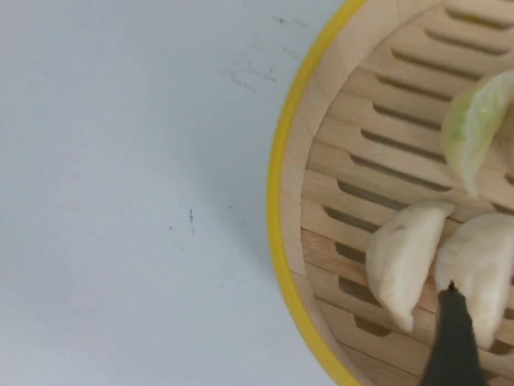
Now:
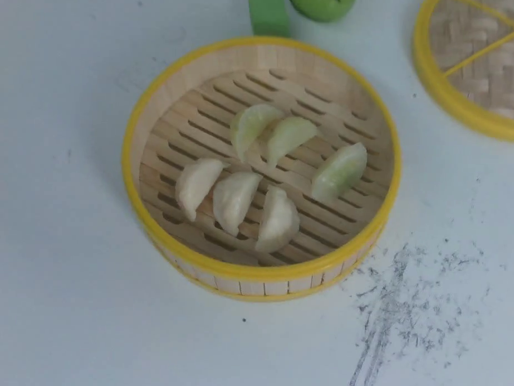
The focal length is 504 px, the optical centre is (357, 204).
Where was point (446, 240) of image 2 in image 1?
out of view
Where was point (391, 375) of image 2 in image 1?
out of view
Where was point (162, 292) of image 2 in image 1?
out of view
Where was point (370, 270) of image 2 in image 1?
out of view
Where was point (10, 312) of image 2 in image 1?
out of view
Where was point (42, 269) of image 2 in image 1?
out of view
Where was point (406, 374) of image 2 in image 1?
out of view
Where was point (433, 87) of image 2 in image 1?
out of view
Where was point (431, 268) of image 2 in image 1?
out of view
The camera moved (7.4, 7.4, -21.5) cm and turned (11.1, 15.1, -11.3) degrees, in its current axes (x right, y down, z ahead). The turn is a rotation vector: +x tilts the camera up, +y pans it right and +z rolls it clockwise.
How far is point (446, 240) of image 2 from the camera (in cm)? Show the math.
Match in image 1: out of view, so can't triangulate
Depth ≈ 44.0 cm
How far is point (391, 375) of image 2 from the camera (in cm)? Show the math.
Match in image 1: out of view, so can't triangulate
Depth ≈ 38.9 cm
